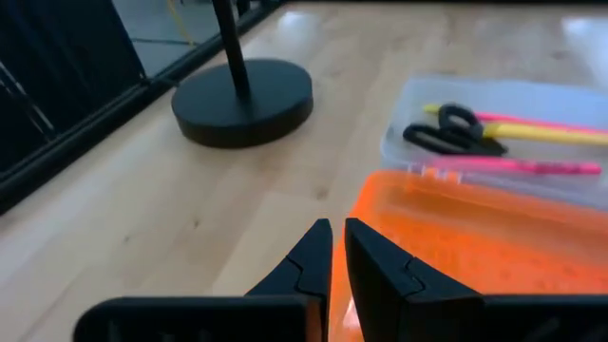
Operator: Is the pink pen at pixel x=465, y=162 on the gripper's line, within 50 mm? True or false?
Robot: False
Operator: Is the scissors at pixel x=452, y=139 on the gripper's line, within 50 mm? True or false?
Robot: False
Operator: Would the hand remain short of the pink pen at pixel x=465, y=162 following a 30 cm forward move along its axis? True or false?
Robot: False
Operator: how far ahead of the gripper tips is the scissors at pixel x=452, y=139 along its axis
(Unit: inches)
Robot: Approximately 6.2 in
